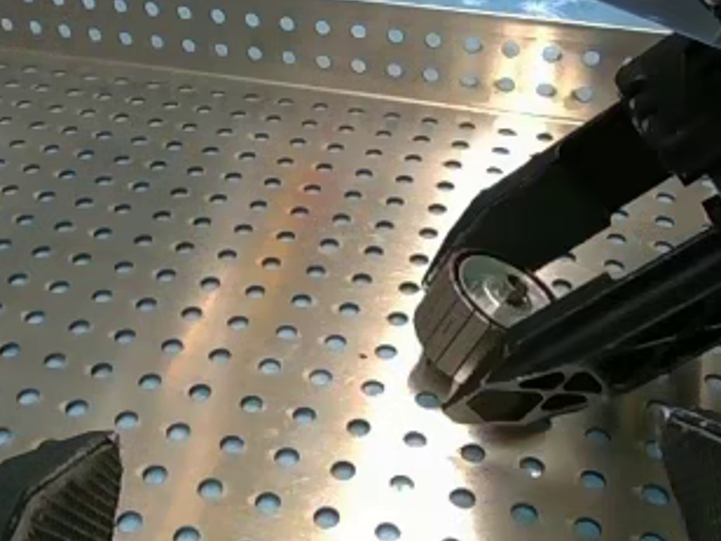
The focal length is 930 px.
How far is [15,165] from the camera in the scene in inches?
12.81

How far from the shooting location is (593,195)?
234 mm

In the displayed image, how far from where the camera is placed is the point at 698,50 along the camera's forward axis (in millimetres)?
192

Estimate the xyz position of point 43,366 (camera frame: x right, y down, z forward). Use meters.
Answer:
(-0.087, 0.026, 0.246)

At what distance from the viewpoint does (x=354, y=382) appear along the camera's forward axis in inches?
9.65

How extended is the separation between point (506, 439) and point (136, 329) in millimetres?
107

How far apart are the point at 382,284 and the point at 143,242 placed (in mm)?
79

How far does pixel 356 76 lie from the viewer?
0.371 meters

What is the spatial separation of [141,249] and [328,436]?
96 millimetres

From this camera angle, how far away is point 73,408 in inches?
9.37

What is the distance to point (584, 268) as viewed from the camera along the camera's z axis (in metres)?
0.284

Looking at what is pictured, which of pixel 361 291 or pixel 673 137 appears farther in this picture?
pixel 361 291

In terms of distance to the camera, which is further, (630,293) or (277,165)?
(277,165)

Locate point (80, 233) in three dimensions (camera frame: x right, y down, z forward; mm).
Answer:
(-91, -12, 294)

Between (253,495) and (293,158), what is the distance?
0.487 ft

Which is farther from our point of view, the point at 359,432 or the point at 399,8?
the point at 399,8

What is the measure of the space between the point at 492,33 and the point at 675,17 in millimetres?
184

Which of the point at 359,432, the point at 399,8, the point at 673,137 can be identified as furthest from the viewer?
the point at 399,8

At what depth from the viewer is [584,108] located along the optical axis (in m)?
0.360

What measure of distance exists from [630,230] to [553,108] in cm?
8.0

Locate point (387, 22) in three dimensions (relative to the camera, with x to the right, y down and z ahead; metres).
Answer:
(0.010, -0.095, 0.362)

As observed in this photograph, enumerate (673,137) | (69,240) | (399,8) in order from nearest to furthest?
(673,137)
(69,240)
(399,8)

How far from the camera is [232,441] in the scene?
231 mm
